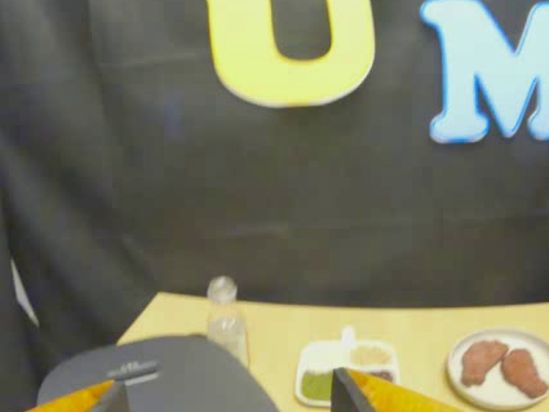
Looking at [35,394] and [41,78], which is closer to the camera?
[41,78]

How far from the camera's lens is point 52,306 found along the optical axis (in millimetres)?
923

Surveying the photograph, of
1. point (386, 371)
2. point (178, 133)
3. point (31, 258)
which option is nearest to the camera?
point (386, 371)

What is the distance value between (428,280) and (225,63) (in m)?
0.658

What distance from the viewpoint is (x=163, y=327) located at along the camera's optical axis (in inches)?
31.56

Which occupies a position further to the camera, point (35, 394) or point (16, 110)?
point (35, 394)

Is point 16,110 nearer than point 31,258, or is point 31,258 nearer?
point 16,110

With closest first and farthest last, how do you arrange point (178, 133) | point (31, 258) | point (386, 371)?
point (386, 371), point (178, 133), point (31, 258)

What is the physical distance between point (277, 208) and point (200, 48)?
1.239ft

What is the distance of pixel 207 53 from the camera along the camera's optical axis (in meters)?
0.702

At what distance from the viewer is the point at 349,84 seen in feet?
2.308

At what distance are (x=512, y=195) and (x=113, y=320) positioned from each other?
38.18 inches

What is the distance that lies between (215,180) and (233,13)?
363mm

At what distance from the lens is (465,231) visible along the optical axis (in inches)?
31.54

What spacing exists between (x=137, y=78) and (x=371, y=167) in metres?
0.487

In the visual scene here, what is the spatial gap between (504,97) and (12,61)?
100.6 cm

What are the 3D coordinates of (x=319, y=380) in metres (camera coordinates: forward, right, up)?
(0.601, 0.078, -0.314)

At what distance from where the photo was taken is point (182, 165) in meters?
0.781

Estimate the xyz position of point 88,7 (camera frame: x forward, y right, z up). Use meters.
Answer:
(0.668, -0.360, 0.449)

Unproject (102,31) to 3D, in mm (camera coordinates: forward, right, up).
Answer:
(687, -329, 387)

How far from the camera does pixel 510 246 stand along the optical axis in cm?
80.0

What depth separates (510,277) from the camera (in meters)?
0.829

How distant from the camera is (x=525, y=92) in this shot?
0.669m
